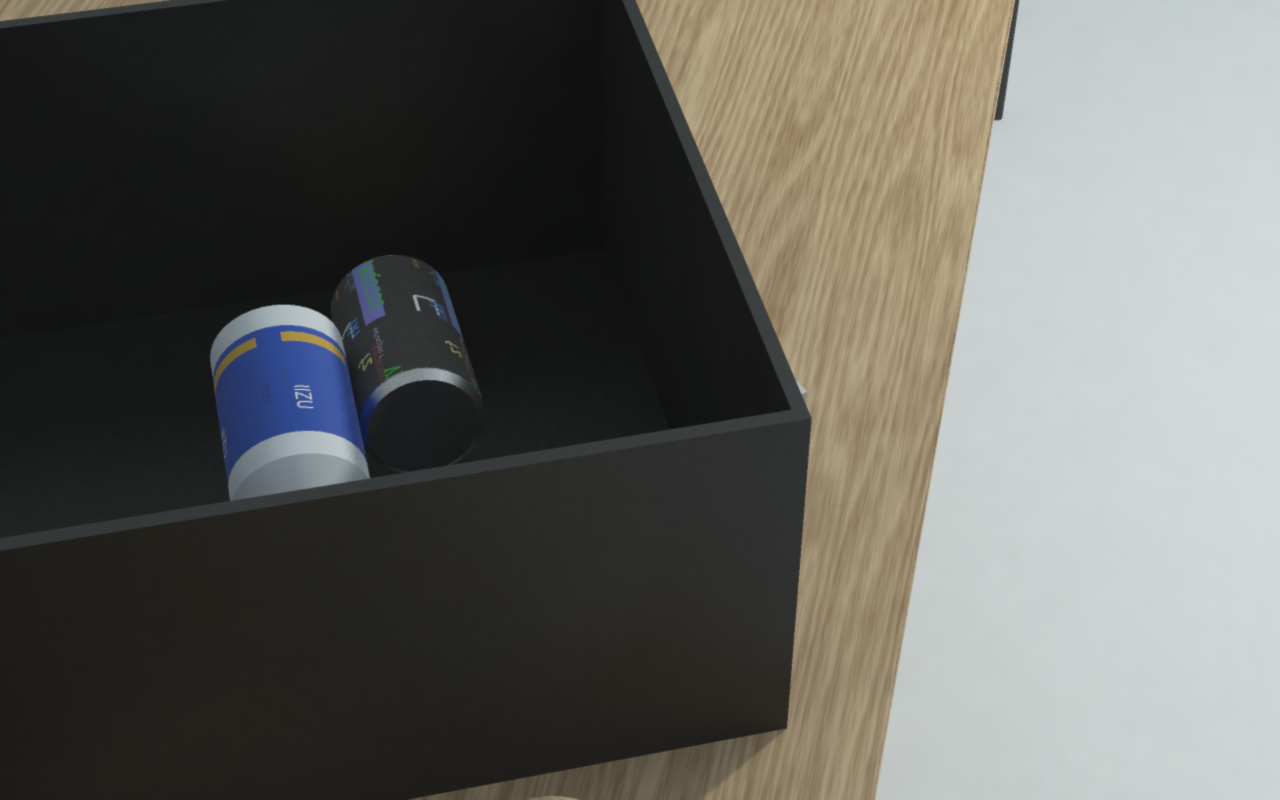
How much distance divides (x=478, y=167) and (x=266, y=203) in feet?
0.424

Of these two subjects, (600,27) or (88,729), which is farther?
(600,27)

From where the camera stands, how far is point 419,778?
1052 millimetres

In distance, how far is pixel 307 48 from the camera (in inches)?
47.88

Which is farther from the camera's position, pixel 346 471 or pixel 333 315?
pixel 333 315

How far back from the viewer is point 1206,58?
9.485ft

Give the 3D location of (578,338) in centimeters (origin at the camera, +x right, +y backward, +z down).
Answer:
(-3.8, -130.6, -3.8)

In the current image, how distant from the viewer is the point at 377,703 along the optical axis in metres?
1.006

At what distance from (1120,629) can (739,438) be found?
1313 mm

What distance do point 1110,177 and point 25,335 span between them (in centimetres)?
171.4

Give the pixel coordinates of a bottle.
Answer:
(285,403)

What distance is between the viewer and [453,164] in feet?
4.248

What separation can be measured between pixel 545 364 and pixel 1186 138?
5.533 feet

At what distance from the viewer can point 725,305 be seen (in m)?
1.046

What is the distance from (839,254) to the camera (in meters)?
1.369

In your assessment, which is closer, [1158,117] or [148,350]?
[148,350]

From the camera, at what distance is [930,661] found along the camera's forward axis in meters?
2.128

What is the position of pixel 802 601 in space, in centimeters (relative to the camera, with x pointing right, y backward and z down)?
(8.8, -115.6, 10.9)
